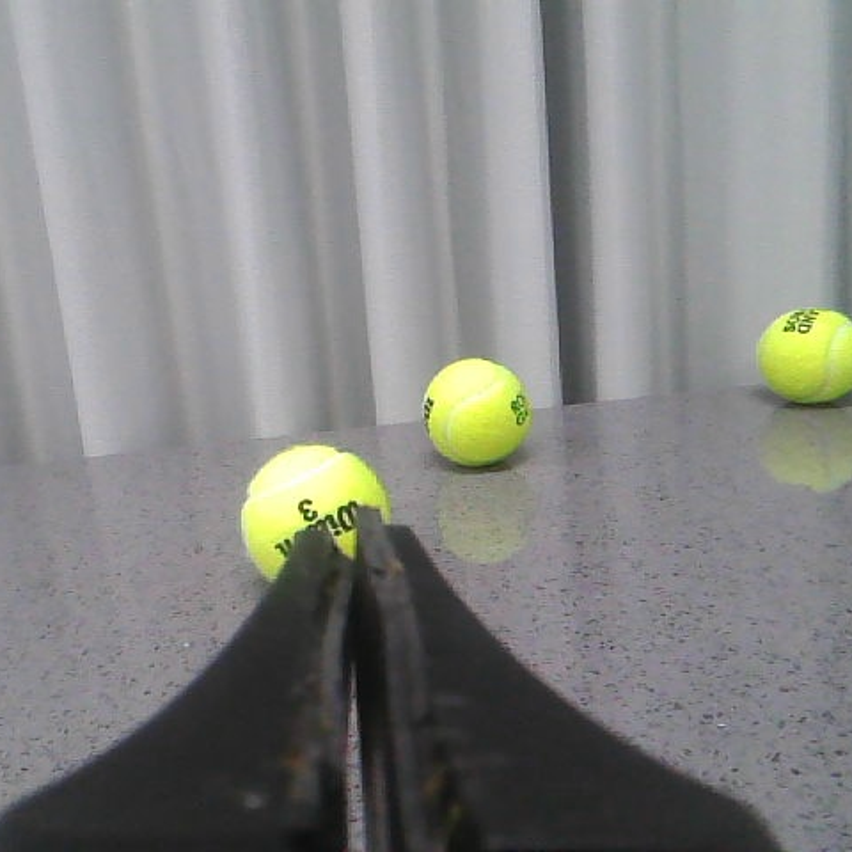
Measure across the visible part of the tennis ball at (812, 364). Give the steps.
Real size ≈ 6.3 cm
Edges: (812, 309), (812, 402)
Size in pixels = 402 − 309 = 93 px
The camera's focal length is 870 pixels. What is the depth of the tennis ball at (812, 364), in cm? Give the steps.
Depth = focal length × real size ÷ size in pixels = 870 × 6.3 ÷ 93 = 58.9 cm
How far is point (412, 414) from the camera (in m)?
0.685
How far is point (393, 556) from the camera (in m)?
0.108
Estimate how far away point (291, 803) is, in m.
0.058
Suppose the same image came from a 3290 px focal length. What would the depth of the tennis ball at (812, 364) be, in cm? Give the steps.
Depth = focal length × real size ÷ size in pixels = 3290 × 6.3 ÷ 93 = 222.9 cm
